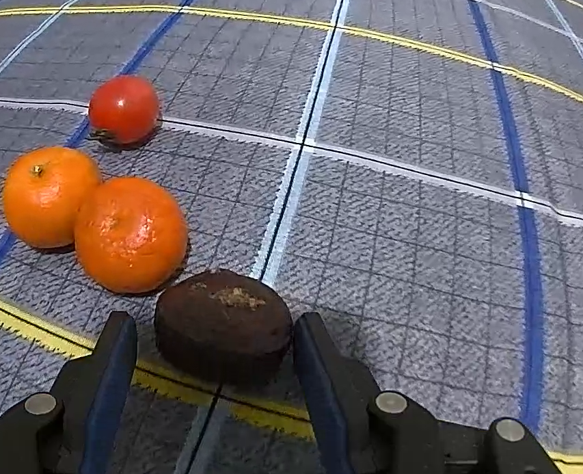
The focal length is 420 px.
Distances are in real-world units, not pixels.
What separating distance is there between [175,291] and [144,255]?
0.056ft

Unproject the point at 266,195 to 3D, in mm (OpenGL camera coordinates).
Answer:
(-9, 16, -163)

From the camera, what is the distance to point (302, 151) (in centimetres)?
17.6

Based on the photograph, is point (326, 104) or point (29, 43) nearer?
point (326, 104)

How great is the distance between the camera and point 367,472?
0.223 feet

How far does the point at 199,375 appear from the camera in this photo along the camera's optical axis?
11.1cm

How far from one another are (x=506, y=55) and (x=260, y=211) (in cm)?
21.1

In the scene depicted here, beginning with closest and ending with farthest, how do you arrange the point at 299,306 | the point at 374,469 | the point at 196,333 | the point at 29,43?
the point at 374,469 → the point at 196,333 → the point at 299,306 → the point at 29,43

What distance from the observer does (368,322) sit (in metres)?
0.137

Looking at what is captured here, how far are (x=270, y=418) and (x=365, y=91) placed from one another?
15.9 centimetres

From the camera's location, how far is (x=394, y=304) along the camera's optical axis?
141mm

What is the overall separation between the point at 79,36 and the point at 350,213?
21.2 centimetres

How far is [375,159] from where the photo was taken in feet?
0.580

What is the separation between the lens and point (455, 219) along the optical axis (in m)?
0.162

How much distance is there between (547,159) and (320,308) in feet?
0.489

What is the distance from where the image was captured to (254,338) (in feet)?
0.354

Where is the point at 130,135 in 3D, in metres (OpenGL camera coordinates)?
(-0.067, 0.043, -0.163)

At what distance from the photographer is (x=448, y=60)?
22.6 cm

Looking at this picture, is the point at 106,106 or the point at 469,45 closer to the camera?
the point at 106,106

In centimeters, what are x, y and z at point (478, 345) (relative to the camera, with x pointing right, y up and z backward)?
(6.7, -3.8, -13.4)

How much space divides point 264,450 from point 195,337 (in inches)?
1.65

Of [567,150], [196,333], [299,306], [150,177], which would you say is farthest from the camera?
[567,150]

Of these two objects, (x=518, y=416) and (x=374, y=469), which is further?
(x=518, y=416)
